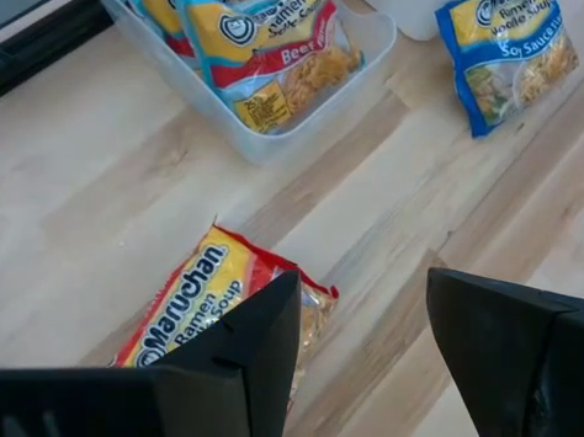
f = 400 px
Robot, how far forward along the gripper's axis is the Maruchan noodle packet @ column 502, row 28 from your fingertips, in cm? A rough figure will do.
around 28cm

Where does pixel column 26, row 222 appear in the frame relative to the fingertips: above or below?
above

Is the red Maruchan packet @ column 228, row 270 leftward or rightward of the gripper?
left

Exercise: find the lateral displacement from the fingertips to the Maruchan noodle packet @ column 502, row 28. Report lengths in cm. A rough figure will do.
right: 14cm

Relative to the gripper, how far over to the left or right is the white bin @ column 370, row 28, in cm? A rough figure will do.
right: 2cm

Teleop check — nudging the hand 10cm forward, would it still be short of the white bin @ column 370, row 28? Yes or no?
yes

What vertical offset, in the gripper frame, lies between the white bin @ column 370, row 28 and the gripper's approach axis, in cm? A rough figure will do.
up: 9cm

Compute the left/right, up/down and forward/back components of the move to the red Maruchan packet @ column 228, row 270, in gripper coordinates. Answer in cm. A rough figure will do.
left: 8cm; down: 7cm; forward: 15cm

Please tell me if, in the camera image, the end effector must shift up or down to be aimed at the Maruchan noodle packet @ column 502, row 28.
up

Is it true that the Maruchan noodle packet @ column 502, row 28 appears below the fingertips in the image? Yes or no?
no

